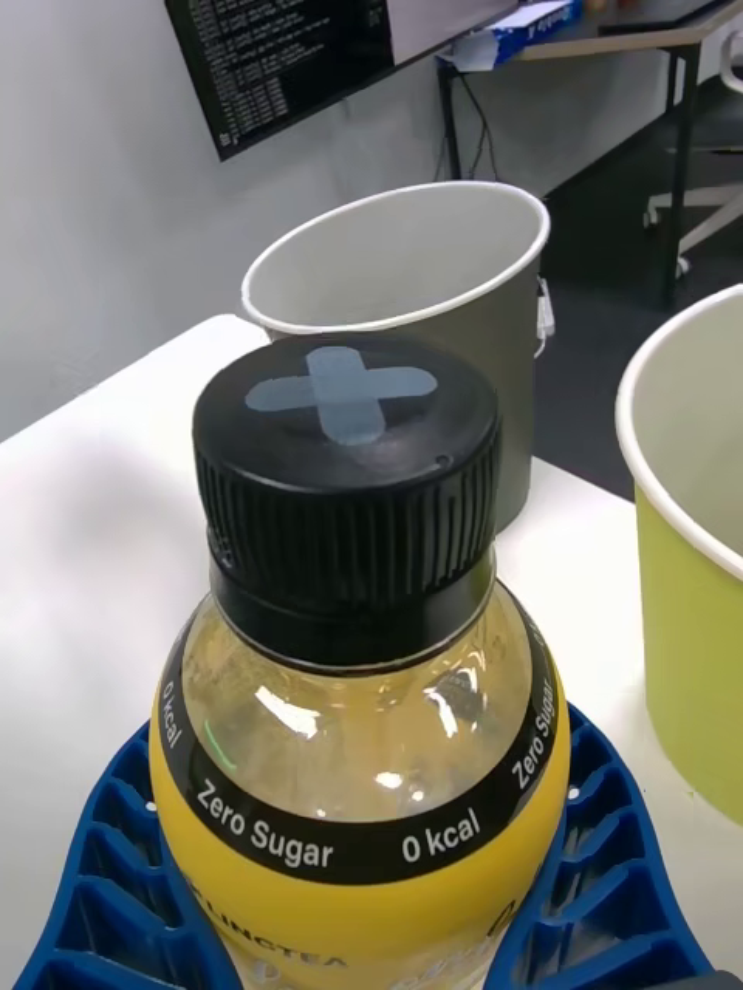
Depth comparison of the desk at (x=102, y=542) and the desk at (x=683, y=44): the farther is the desk at (x=683, y=44).
